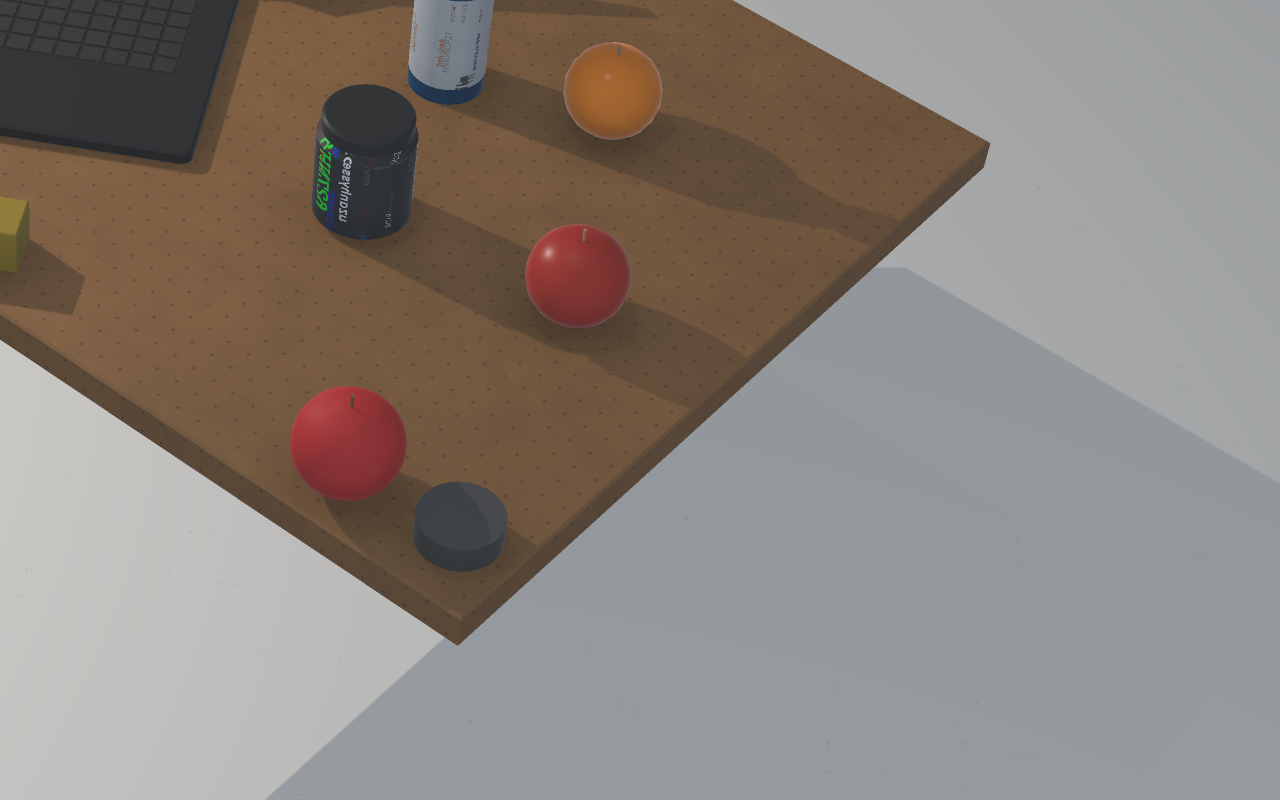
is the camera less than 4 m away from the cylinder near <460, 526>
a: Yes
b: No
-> a
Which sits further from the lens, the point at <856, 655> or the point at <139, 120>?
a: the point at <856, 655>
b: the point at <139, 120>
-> a
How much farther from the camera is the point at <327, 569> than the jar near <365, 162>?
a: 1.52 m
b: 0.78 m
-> b
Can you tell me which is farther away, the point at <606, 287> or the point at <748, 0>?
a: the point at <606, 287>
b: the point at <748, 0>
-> b
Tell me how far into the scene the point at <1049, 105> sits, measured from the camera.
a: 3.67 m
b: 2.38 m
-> a
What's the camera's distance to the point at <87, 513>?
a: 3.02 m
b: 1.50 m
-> a
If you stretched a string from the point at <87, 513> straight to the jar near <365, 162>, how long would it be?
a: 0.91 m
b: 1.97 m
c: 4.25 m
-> a
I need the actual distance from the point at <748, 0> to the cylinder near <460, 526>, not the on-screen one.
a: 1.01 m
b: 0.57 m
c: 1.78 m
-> c
